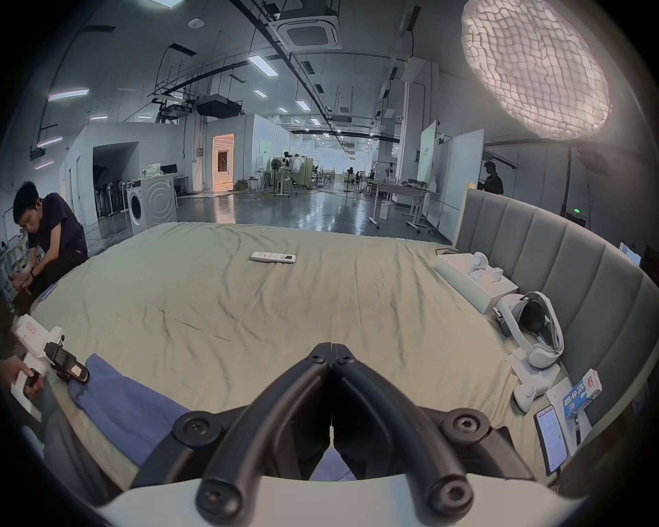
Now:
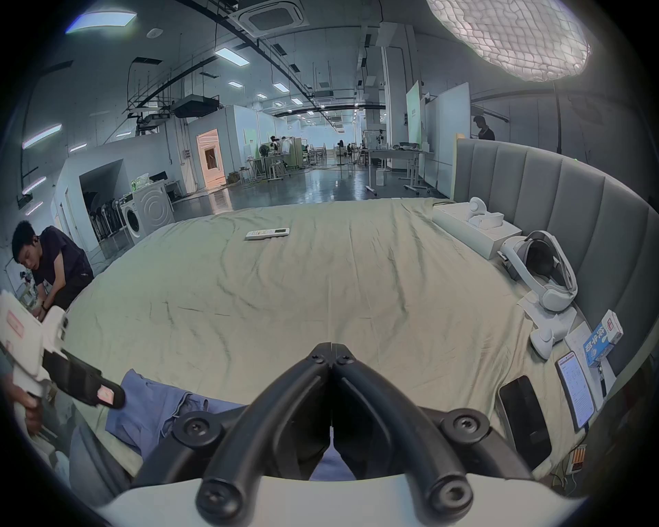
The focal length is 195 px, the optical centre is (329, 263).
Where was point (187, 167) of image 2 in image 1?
[198, 165]
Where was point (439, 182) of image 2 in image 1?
[441, 223]
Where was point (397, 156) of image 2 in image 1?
[404, 193]
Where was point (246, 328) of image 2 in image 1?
[247, 357]
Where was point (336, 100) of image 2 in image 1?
[353, 126]
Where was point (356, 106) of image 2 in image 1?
[371, 136]
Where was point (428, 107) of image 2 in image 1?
[441, 148]
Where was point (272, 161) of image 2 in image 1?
[281, 177]
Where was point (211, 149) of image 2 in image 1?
[224, 152]
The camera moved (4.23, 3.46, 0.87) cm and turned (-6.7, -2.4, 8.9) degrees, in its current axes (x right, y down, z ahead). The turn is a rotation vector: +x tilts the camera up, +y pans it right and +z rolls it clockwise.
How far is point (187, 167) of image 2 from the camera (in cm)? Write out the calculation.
Match in image 1: (198, 165)
Lens distortion: too large to triangulate
Estimated depth ≈ 549.0 cm
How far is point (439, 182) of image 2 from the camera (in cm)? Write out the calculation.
Match in image 1: (441, 223)
Lens distortion: too large to triangulate
Estimated depth ≈ 295.5 cm
